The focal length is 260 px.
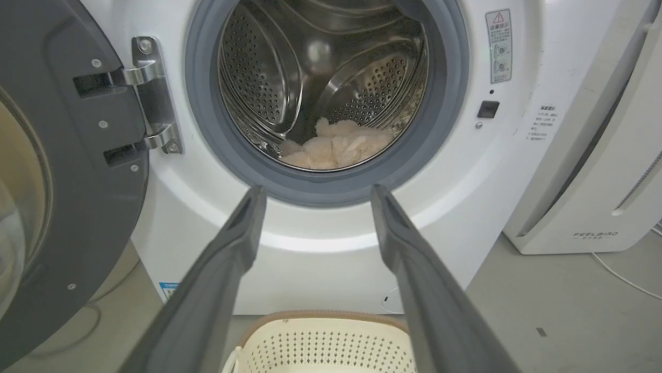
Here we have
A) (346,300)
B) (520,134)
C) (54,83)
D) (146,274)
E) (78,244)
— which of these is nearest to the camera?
(54,83)

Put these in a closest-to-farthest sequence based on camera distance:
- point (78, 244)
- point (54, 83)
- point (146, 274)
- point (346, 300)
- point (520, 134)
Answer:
point (54, 83)
point (78, 244)
point (520, 134)
point (346, 300)
point (146, 274)

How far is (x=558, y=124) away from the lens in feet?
1.10

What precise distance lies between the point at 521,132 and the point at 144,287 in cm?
80.7

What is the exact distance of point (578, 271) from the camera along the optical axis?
0.75m

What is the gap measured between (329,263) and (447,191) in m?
0.23

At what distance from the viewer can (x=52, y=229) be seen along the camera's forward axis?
0.24m

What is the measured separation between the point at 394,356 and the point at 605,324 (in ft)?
1.89

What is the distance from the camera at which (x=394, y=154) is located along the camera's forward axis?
41.9 centimetres

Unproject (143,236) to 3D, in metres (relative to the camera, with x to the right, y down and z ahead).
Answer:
(-0.296, 0.078, 0.403)

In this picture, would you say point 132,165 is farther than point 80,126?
Yes

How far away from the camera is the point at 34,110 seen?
20.1 cm

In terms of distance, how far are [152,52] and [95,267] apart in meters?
0.26

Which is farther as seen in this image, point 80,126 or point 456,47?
point 456,47

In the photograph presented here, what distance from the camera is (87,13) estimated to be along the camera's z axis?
0.21 m

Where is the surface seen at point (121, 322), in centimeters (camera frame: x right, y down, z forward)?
(-45.2, 29.5, 54.6)

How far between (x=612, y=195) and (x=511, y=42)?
0.62 meters

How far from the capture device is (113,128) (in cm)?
25.3

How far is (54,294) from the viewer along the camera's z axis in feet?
0.89

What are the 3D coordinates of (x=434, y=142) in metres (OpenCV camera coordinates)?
(0.139, -0.060, 0.359)

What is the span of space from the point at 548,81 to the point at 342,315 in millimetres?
436

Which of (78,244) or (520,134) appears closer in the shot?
(78,244)

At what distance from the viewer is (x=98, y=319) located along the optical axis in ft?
1.78
